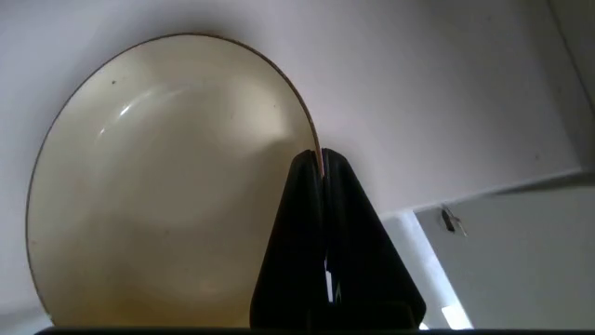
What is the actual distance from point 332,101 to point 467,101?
0.08 metres

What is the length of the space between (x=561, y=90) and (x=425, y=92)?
0.233 feet

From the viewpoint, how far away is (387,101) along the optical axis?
7.29 inches

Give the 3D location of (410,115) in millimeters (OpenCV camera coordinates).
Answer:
(68, -30, 182)

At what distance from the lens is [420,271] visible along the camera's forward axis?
53.4 cm

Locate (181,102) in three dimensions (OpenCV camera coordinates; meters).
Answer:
(-0.071, -0.039, 0.187)

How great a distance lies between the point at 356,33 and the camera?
0.635 ft

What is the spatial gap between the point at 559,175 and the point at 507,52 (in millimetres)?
76

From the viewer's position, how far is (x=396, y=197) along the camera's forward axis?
0.584ft

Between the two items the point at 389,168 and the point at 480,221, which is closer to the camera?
the point at 389,168

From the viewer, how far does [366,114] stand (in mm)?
186

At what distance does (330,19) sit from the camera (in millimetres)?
198

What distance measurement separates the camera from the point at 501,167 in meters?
0.17

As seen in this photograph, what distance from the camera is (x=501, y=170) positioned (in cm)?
17.3

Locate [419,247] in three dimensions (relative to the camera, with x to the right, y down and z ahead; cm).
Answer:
(21.9, 14.5, 54.2)

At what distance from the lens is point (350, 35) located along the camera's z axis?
0.636 ft

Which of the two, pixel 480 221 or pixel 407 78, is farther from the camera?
pixel 480 221

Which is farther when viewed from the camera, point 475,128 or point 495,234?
point 495,234

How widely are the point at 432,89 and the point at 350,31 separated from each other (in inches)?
2.49

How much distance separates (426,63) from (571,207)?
0.12 metres

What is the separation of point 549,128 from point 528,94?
2.2 cm
